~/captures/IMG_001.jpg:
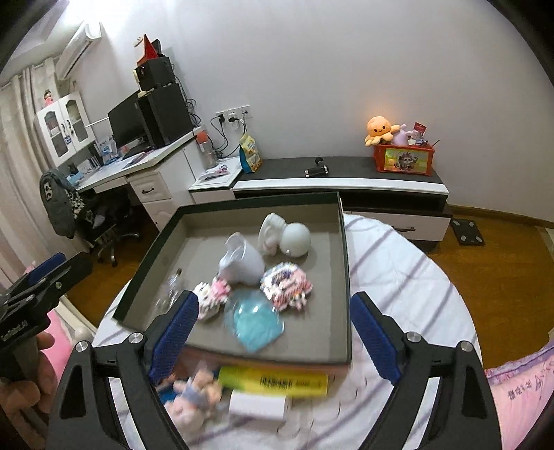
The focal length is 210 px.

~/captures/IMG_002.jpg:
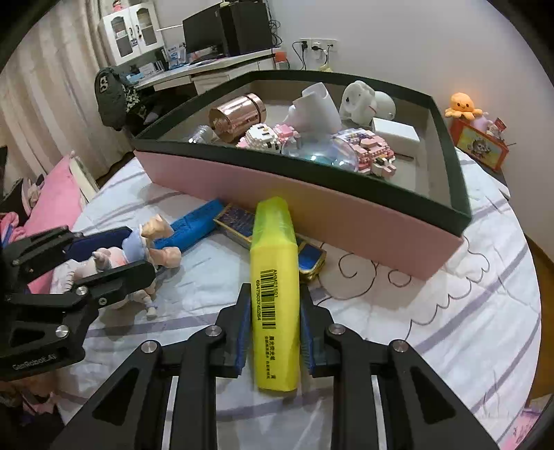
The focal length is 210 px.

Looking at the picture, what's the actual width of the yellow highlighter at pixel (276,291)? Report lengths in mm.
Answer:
24 mm
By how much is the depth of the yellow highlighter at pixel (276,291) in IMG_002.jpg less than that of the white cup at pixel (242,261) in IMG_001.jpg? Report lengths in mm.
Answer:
144 mm
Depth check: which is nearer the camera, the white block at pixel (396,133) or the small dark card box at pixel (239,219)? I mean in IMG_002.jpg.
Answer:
the small dark card box
